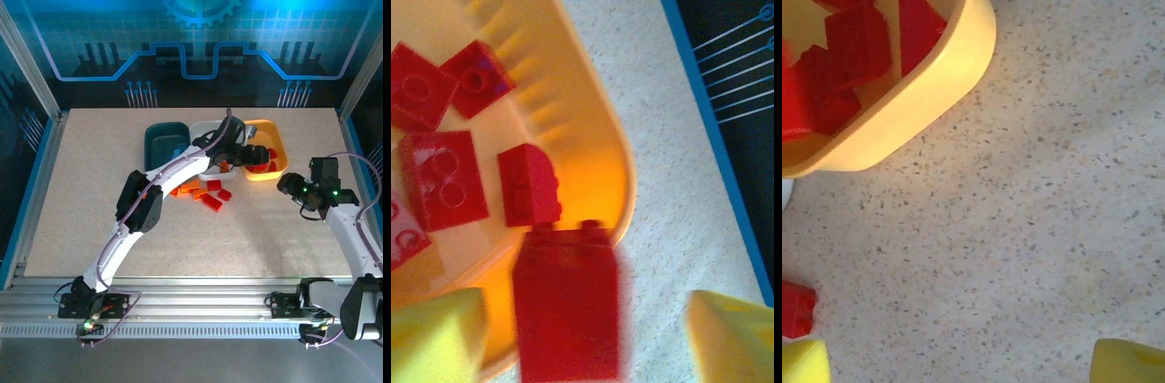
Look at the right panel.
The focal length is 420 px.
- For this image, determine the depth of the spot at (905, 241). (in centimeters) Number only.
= 25.5
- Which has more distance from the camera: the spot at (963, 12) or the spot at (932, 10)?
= spot at (932, 10)
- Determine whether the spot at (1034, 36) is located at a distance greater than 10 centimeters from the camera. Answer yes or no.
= Yes.
